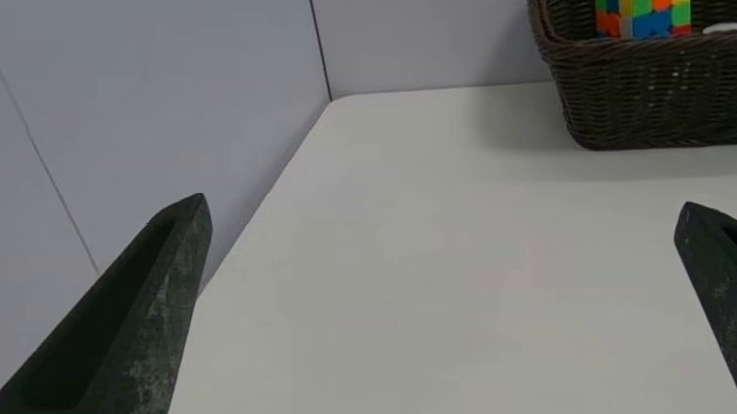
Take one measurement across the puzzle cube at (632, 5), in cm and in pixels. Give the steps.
Actual span ~ 7.5 cm
Edge pixels: (595, 5), (690, 5)
Apparent span = 690 - 595 = 95 px
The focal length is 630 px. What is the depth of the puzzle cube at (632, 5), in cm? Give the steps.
Depth = focal length * actual span / apparent span = 630 * 7.5 / 95 = 49.7 cm
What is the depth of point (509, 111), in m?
0.603
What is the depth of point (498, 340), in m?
0.346
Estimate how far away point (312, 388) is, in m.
0.339
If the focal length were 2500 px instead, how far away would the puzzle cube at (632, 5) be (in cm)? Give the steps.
Depth = focal length * actual span / apparent span = 2500 * 7.5 / 95 = 197.4 cm
